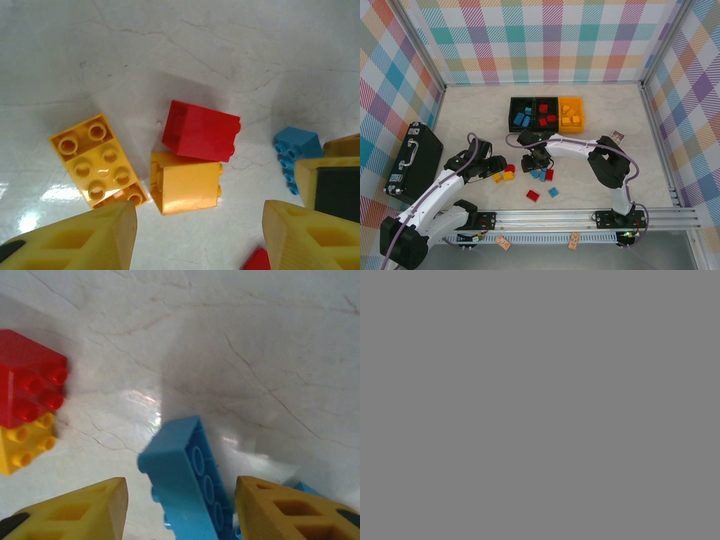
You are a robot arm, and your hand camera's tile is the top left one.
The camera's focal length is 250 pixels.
[request] Estimate the straight-line distance from the gripper tips to the red brick @ [201, 130]. In centimeters, please. Use a full sentence.
[reply] Measured at the fingertips, my distance to the red brick @ [201, 130] is 6.5 cm.
[request] L/R offset to the small blue brick @ [296, 151] from the tips? In centimeters, please. Use a full sentence.
[reply] To line the gripper up with the small blue brick @ [296, 151], it needs to move 7.8 cm to the right.
[request] Would lining up on the flat yellow brick @ [96, 160] mean heading right? Return a boolean.
[reply] False
[request] How far in front of the end effector tip, along its axis, is the small blue brick @ [296, 151]? In centimeters, please. Use a full sentence.
[reply] Ignoring sideways offset, the small blue brick @ [296, 151] is ahead of the fingertips along the tool axis by 9.7 cm.
